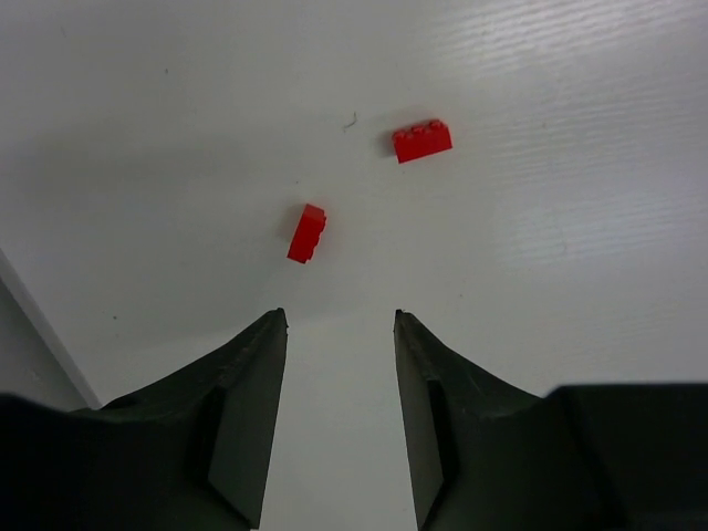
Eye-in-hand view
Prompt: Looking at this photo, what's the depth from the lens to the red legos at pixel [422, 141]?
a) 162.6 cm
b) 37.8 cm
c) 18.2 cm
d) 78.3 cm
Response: c) 18.2 cm

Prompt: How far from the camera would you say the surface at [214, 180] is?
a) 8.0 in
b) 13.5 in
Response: a) 8.0 in

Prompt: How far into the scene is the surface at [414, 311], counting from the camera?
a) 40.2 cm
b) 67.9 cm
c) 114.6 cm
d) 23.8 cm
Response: d) 23.8 cm

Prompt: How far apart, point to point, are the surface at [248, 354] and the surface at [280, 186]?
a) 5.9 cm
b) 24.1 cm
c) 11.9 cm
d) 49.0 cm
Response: c) 11.9 cm

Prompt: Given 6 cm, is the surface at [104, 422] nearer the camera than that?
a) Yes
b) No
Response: a) Yes

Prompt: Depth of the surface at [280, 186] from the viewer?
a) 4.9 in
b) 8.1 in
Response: b) 8.1 in

